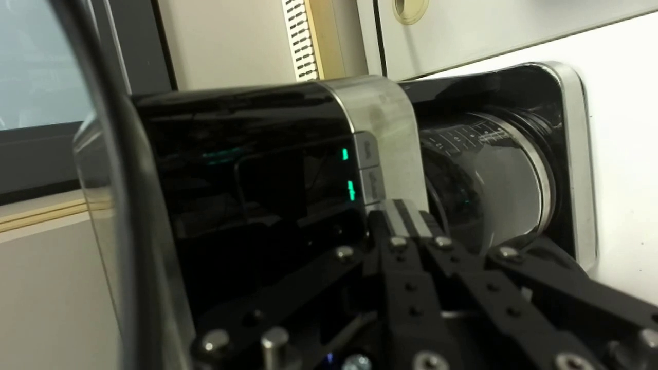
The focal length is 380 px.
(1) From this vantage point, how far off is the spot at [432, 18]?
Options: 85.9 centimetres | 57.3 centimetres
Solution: 57.3 centimetres
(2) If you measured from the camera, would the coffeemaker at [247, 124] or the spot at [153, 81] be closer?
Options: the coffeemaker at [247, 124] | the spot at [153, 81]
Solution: the coffeemaker at [247, 124]
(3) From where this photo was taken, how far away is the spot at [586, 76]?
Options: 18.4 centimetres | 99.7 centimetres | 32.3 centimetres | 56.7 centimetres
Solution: 32.3 centimetres
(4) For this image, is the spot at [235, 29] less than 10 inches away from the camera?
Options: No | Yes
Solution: No
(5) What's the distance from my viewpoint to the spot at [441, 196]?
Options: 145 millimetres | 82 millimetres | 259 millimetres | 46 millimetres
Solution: 259 millimetres
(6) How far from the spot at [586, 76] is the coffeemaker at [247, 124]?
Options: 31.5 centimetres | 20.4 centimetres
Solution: 31.5 centimetres
